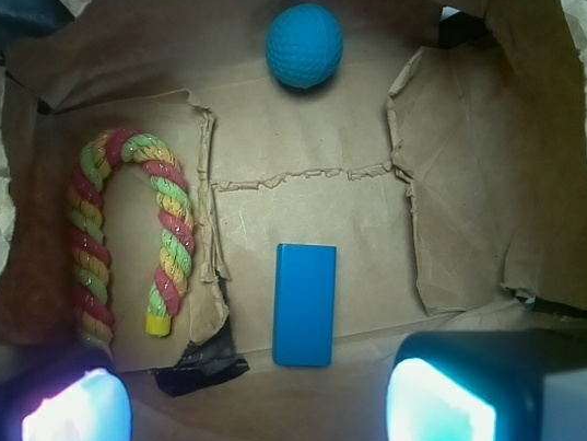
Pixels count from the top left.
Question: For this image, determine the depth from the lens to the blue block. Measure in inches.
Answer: 7.0 in

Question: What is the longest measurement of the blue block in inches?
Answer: 2.3 in

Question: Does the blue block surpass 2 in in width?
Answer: No

